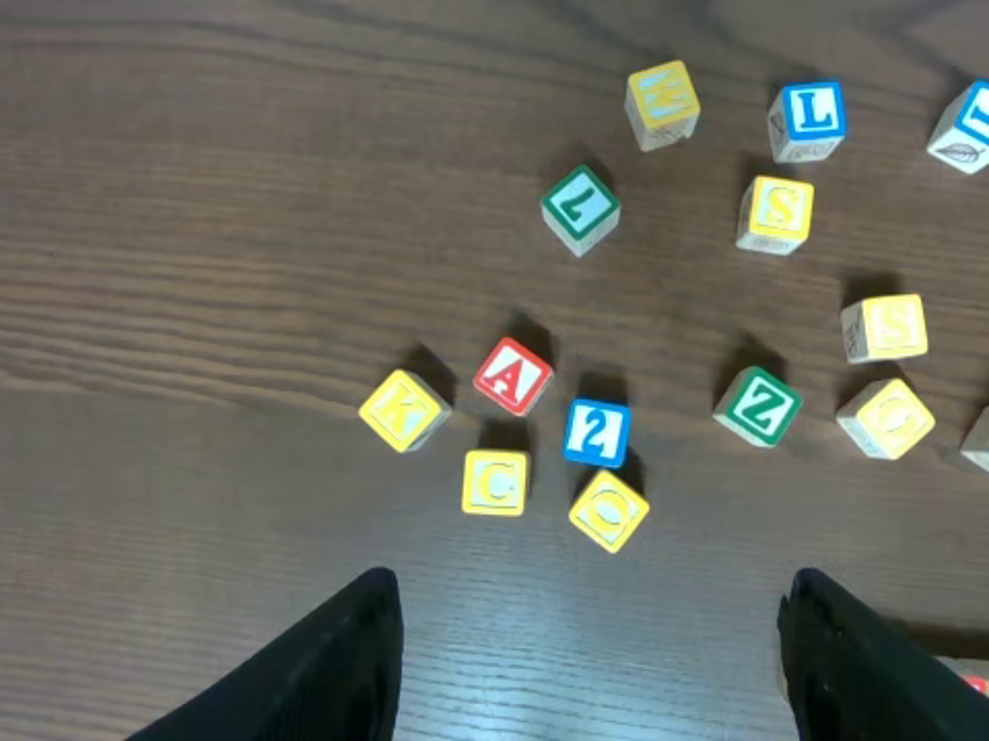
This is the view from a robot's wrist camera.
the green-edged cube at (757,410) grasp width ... 3.4 centimeters
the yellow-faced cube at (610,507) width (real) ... 3.1 centimeters
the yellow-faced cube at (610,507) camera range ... 32.4 centimeters
